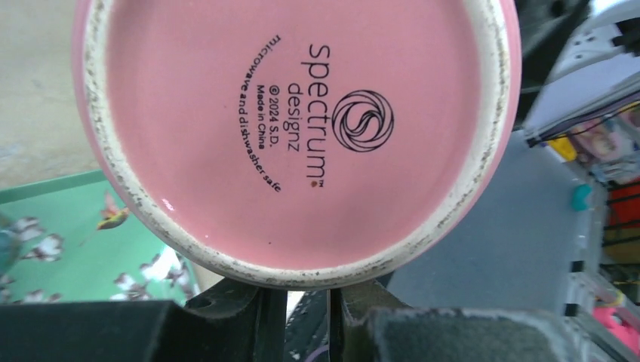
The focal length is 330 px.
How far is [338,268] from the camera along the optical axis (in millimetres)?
80

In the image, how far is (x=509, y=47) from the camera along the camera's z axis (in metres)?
0.064

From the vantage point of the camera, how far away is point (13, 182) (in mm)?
385

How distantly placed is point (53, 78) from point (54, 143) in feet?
0.320

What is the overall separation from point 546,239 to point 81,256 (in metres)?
0.882

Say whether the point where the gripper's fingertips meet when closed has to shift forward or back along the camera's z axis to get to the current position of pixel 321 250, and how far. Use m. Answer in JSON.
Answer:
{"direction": "back", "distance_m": 0.069}

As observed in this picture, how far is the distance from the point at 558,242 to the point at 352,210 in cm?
88.4

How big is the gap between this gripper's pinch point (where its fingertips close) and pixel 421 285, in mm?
476

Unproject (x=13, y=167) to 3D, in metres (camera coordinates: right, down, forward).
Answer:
(-0.378, -0.020, 0.389)

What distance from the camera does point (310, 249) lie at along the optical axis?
0.079 metres

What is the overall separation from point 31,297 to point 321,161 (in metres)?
0.447

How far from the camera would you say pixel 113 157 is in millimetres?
73

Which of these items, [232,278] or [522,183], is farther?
[522,183]

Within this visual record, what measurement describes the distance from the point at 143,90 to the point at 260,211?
0.124 feet

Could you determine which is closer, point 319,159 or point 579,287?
point 319,159

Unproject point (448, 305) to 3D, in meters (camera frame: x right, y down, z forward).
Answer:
(0.220, 0.217, 0.573)

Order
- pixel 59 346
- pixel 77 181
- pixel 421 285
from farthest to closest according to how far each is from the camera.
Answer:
pixel 421 285
pixel 77 181
pixel 59 346

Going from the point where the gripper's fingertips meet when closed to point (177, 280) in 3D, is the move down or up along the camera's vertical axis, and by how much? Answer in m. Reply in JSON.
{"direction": "down", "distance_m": 0.101}

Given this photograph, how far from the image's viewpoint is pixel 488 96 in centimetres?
6.8

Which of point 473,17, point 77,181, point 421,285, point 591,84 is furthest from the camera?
point 591,84

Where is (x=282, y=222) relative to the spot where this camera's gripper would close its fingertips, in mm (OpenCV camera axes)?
(-2, -15, -70)

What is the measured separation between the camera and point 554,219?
78.0cm

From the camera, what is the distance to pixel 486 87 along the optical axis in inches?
2.69

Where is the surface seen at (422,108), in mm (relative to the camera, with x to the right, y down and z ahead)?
(22, -17, 72)

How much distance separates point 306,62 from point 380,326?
5.7 cm

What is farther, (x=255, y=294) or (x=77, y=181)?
(x=77, y=181)

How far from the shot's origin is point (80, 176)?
1.323 feet
